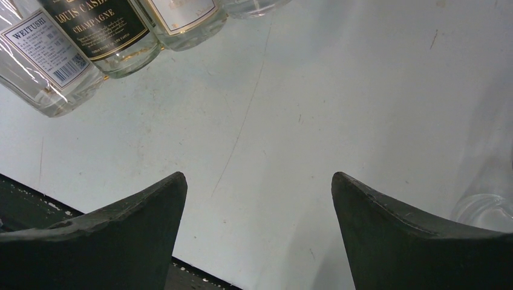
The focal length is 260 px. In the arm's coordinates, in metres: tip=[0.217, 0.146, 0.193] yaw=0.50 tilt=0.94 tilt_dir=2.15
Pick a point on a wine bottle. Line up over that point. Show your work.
Wine bottle: at (189, 20)
Where the gripper would land: (275, 167)
Gap right in the image: about -0.083 m
Gap up in the image: about 0.154 m
Image right, in the arm's axes = (cos(yaw), sin(yaw)) = (cos(0.50), sin(0.50)) = (0.878, 0.479)
Image up, in the arm's axes = (-sin(yaw), cos(yaw)) = (-0.479, 0.878)
Move = gap right * image right + gap up * image up = -0.083 * (0.878, 0.479) + 0.154 * (-0.479, 0.878) = (-0.147, 0.095) m
New position = tip + move = (0.217, 0.146) + (-0.147, 0.095) = (0.070, 0.241) m
Length of the move = sqrt((-0.147)^2 + 0.095^2) = 0.175 m
Lined up to begin with (within 0.02 m)? 0.175 >= 0.02, so no
